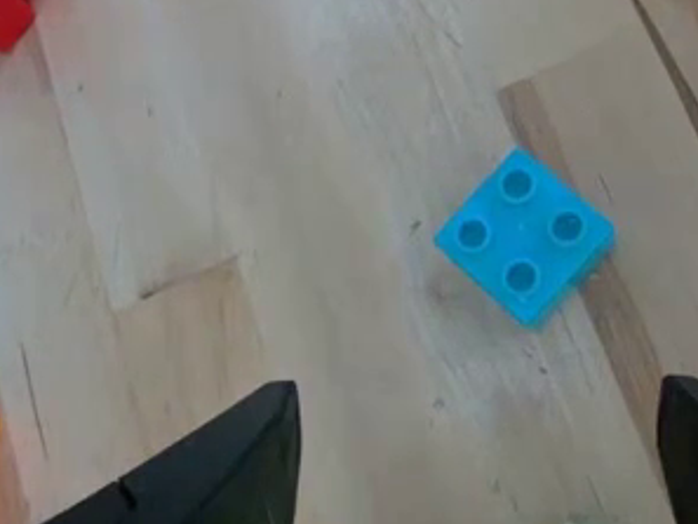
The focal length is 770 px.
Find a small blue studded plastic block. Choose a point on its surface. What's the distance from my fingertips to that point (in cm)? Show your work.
Where the fingertips would meet: at (497, 422), depth ≈ 10.9 cm
Small blue studded plastic block: at (527, 238), depth ≈ 18.4 cm
Forward = object depth − fingertip depth = 18.4 − 10.9 = 7.5 cm
Right of the fingertips ≈ 1.4 cm
Down from the fingertips ≈ -3.1 cm
Distance = √(forward² + right² + down²) = √(7.5² + 1.4² + (-3.1)²) = 8.2 cm
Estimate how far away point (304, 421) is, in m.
0.214
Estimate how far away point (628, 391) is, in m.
0.193
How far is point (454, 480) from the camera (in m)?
0.201
